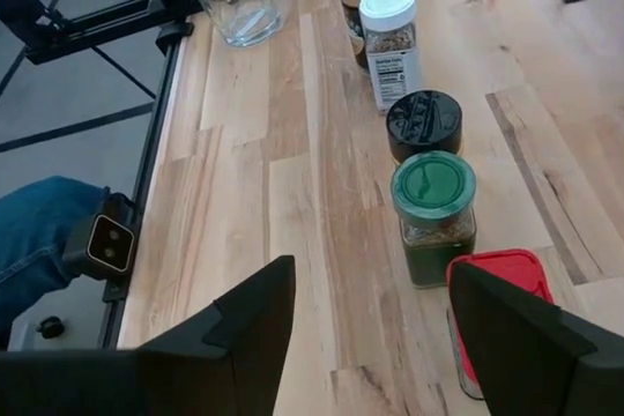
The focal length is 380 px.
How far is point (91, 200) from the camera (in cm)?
36.2
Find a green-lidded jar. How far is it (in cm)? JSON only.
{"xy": [433, 208], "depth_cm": 19.3}
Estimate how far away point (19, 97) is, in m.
2.25
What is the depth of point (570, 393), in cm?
6.0
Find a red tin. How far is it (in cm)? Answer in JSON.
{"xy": [517, 268], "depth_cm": 19.2}
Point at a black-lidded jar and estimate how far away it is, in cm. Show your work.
Location: (422, 120)
Endpoints: (387, 130), (461, 117)
Apparent size = √((461 - 387)² + (130 - 117)²) = 75 px
Actual size ≈ 4.3 cm
Depth = focal length · actual size / apparent size = 380 · 4.3 / 75 = 21.8 cm
